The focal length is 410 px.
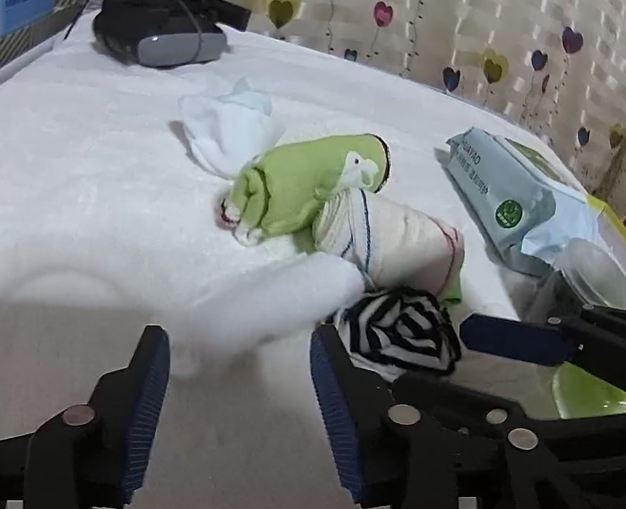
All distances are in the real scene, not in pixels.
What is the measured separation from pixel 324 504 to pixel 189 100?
0.253m

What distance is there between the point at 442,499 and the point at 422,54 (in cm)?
83.2

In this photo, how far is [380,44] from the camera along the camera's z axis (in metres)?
0.719

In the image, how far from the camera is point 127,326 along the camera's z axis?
0.166 m

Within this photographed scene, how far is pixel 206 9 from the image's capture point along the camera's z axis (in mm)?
395

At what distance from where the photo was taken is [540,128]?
90.1cm

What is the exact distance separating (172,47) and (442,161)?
296 mm

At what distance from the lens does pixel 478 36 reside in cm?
70.1

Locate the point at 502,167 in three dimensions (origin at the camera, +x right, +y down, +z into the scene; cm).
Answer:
(16.1, -6.9, 31.3)

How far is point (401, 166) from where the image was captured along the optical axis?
360mm

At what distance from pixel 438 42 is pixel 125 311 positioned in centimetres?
76.1

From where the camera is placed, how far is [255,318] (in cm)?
15.6

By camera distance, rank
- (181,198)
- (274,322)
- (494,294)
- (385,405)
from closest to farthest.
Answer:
(385,405)
(274,322)
(181,198)
(494,294)

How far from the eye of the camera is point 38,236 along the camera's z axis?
180 mm

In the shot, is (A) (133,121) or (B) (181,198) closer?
(B) (181,198)

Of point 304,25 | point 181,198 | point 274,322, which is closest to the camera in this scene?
point 274,322

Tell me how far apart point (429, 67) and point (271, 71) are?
1.457 ft

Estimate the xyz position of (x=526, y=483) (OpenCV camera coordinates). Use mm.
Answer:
(42, 43, 62)

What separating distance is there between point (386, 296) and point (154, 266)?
116 millimetres

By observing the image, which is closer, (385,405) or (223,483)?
(385,405)

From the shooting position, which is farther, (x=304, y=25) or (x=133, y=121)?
(x=304, y=25)

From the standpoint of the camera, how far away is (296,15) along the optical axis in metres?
0.621

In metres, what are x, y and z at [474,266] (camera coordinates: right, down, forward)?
(0.119, 0.010, 0.285)
